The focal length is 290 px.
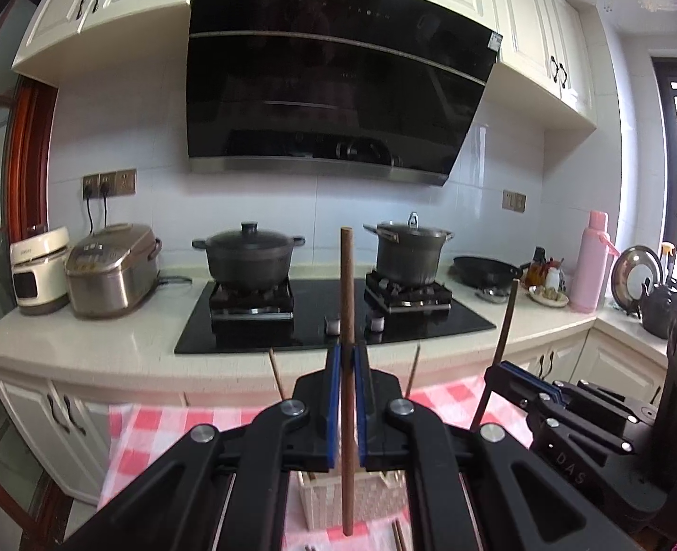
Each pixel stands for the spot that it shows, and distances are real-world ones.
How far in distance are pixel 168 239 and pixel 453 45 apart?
1.14 metres

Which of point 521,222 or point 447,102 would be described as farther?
point 521,222

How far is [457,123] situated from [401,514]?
3.437 feet

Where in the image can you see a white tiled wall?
(112, 129)

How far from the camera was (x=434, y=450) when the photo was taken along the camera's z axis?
57 millimetres

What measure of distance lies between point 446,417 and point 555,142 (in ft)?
4.85

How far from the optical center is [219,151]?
0.78 metres

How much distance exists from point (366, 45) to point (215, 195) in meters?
0.68

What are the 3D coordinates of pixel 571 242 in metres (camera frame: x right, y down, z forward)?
(1.160, -0.169, 1.114)

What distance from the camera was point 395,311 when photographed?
2.567 feet

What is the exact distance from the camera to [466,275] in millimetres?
1058

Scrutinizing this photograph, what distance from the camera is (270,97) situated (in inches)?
27.06

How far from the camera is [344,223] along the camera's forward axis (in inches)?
42.26

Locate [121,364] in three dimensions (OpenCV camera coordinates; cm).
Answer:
(-43.5, 17.4, 44.4)

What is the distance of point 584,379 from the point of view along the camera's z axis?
83.2 centimetres

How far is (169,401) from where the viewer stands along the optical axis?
18.81 inches

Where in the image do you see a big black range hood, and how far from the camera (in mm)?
(335,95), 719 mm

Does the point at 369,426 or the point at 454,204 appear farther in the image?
the point at 454,204

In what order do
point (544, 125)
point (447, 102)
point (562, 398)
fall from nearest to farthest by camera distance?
point (562, 398), point (447, 102), point (544, 125)
